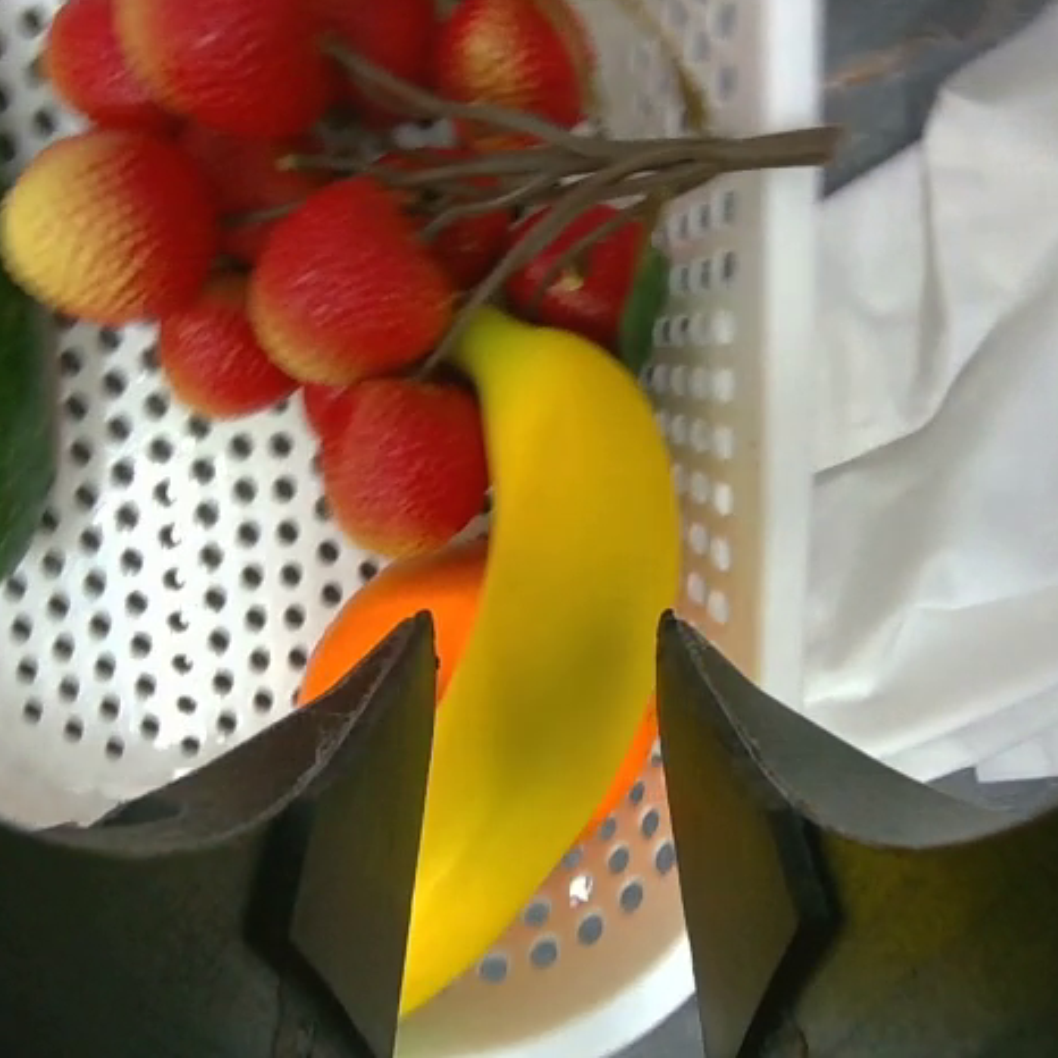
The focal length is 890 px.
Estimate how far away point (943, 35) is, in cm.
23.7
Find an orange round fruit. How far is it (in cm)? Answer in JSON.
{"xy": [110, 219], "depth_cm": 16.4}
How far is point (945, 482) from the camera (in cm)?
23.6
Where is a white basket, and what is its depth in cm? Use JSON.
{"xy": [185, 575], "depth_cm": 24.2}
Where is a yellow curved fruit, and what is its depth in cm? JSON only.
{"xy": [543, 707], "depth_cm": 16.1}
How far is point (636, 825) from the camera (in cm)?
20.6
